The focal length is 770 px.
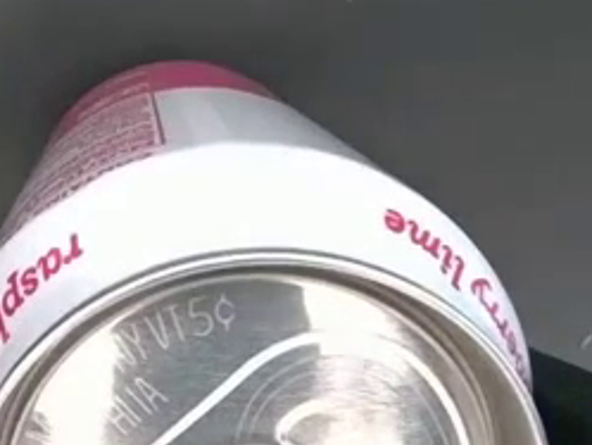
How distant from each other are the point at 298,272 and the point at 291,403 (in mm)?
13

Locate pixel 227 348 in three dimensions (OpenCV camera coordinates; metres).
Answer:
(-0.007, 0.012, 0.073)

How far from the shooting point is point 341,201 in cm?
7.7

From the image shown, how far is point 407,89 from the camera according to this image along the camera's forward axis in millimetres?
223

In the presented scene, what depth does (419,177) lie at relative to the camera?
23.4 centimetres

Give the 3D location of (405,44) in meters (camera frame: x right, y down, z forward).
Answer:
(0.028, -0.048, 0.219)

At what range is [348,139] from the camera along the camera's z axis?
0.224 meters

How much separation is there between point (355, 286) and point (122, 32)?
0.146m

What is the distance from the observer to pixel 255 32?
208mm

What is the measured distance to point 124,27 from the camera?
19.9 cm

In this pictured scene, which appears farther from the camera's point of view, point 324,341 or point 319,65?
point 319,65

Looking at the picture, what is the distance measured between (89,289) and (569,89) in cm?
19.5

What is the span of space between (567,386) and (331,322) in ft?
0.103

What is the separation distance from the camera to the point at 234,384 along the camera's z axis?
0.243 ft

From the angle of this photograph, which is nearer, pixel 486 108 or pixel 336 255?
pixel 336 255

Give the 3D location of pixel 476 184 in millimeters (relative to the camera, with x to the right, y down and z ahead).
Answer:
(51, -11, 238)

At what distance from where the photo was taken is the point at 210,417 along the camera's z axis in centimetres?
7.4

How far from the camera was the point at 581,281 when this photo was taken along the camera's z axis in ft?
0.849
